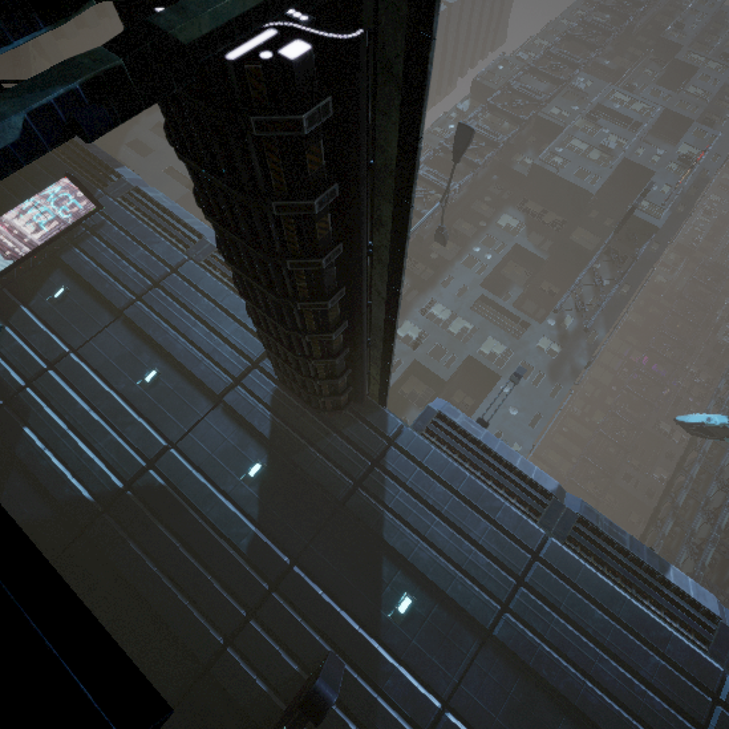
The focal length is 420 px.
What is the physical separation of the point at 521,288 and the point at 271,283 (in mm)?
32793

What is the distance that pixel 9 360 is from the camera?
16722 mm

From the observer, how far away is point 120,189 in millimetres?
21206

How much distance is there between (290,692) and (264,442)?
7538 mm

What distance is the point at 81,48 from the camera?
72491 mm

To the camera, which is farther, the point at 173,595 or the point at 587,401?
the point at 587,401

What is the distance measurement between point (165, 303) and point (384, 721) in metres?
16.5

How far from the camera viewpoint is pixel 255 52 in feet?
16.5

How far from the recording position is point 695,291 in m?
65.5

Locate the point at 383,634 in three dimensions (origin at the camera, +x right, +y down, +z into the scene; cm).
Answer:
(58, 824, 1281)

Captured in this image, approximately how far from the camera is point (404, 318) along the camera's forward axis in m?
34.3

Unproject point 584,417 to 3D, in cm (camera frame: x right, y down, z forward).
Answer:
(2977, 719, 5656)

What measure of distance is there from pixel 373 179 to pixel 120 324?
1447cm

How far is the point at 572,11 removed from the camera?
179ft

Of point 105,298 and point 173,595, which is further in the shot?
point 105,298

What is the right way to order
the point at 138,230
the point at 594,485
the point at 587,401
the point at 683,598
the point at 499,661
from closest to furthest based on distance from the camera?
the point at 499,661 < the point at 683,598 < the point at 138,230 < the point at 594,485 < the point at 587,401

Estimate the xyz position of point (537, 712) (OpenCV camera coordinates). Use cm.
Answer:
(498, 1002, 1192)

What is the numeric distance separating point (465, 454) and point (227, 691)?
10.3m

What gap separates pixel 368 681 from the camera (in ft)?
40.3

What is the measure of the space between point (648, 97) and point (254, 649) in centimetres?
5849

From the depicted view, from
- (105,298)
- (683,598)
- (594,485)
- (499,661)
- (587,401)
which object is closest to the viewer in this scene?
(499,661)

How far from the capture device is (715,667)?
1218cm

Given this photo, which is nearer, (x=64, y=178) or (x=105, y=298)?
(x=105, y=298)
